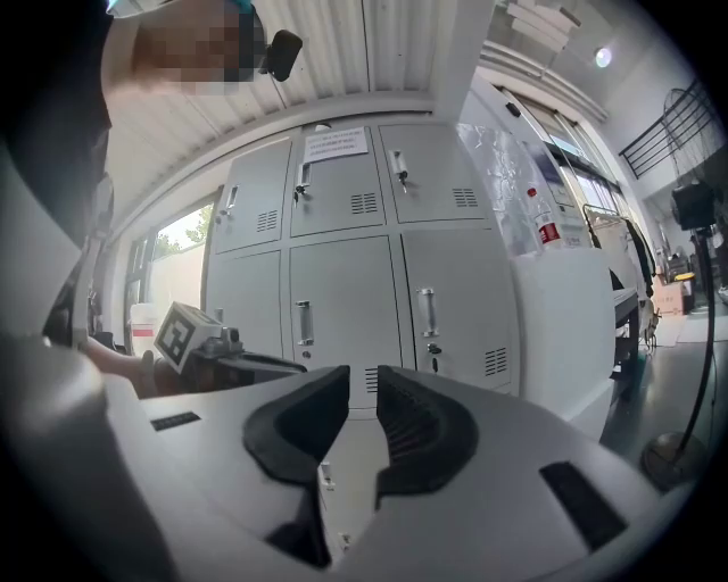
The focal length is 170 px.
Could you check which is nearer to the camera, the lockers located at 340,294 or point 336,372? Point 336,372 is nearer the lens.
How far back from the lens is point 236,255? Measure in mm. The camera is 456mm from point 236,255.
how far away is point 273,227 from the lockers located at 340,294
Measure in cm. Looks like 28.8cm.
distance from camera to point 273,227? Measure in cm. Approximately 45.7cm.
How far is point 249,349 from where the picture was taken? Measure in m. It's about 0.409m away.
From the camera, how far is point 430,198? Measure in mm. Point 430,198 sits about 431mm away.
